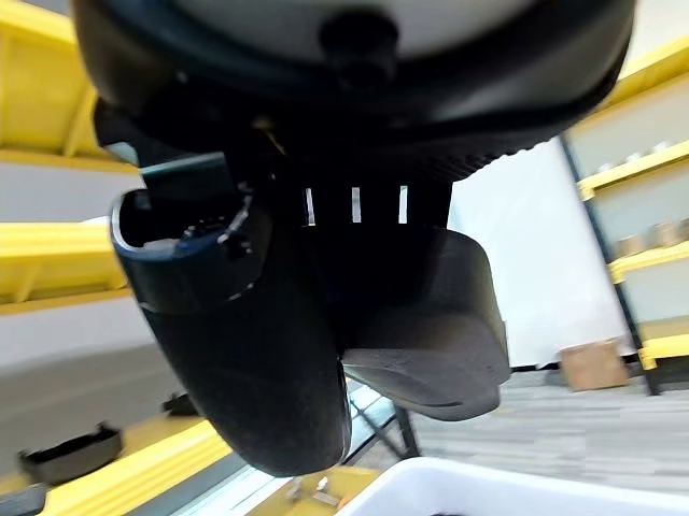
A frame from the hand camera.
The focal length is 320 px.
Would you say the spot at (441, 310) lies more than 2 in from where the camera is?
yep
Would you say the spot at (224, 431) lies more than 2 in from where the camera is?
yep
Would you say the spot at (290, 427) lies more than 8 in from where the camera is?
nope
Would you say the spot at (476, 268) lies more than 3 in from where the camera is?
yep
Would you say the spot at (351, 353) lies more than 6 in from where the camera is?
nope
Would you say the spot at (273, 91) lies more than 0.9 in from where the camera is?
yep
